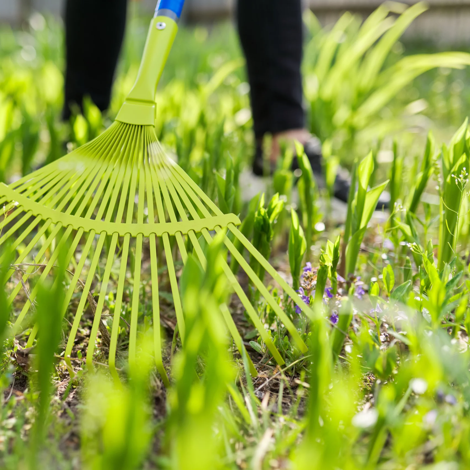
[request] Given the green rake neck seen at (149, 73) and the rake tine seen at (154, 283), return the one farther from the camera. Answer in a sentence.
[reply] Looking at the green rake neck seen at (149, 73) and the rake tine seen at (154, 283), the one further back is the green rake neck.
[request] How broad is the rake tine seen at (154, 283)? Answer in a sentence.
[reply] To fit around the rake tine seen at (154, 283), the fingers should spread 0.6 cm.
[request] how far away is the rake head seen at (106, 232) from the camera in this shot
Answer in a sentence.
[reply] In this image, the depth of the rake head seen at (106, 232) is roughly 77.6 cm.
